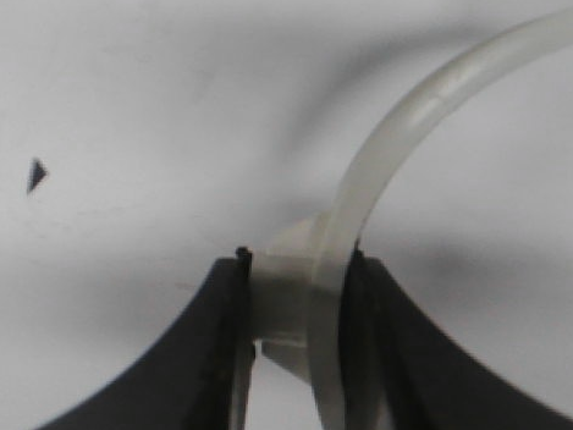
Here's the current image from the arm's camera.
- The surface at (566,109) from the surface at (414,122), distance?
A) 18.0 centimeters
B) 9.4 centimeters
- B) 9.4 centimeters
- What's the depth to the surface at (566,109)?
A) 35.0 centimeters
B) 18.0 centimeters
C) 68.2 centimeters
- B) 18.0 centimeters
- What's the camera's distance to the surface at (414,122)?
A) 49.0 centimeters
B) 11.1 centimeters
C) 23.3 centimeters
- B) 11.1 centimeters
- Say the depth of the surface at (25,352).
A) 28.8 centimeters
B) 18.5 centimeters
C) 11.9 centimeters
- B) 18.5 centimeters
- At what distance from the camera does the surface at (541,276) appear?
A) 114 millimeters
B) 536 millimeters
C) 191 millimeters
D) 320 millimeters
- C) 191 millimeters
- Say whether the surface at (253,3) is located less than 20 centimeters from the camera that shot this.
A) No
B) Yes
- B) Yes
